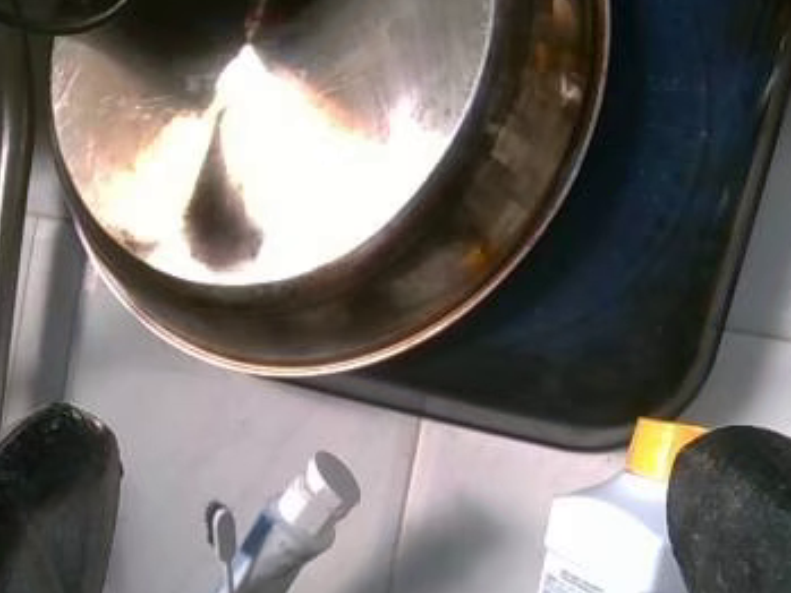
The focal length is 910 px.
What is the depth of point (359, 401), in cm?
46.2
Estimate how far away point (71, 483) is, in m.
0.085
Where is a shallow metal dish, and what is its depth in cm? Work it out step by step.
Position in the image: (320, 150)
Edge pixels: (82, 231), (607, 11)
Size in the image = √((607 − 82)² + (231 − 11)²) = 569 px
Physical size ≈ 24.6 cm
Distance from the camera = focal length × physical size ÷ size in the image = 910 × 24.6 ÷ 569 = 39.3 cm
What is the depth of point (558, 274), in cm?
39.3
